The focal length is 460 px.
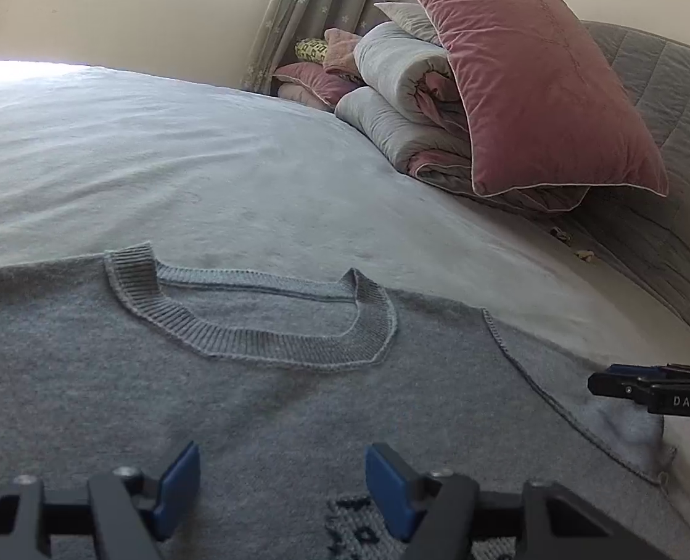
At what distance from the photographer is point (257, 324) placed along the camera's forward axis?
0.817 ft

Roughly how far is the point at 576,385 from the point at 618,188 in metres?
0.805

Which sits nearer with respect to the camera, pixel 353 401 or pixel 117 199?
pixel 353 401

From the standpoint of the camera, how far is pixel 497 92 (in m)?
0.713

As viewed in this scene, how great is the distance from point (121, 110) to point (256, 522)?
0.655 m

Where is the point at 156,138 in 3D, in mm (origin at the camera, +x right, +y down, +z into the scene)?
(-224, -180, 514)

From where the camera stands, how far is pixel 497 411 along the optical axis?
0.869 feet

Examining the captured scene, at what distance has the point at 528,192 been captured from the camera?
0.935 m

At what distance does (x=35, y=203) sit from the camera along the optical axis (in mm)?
277

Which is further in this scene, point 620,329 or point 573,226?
point 573,226

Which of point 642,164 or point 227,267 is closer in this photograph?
point 227,267

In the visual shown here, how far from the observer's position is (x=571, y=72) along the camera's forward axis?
2.281 feet

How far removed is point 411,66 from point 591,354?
2.093ft

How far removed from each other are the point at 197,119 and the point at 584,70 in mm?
688

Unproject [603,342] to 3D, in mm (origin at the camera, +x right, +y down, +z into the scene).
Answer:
(304, 61, 471)

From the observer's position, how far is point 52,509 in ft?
0.233

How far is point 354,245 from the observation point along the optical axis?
1.372 ft

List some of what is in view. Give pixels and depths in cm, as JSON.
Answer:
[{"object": "grey knit sweater", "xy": [138, 376], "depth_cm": 18.2}, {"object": "pink pillow", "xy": [544, 87], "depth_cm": 69.3}, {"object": "ribbed round collar", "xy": [279, 339], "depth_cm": 24.5}]
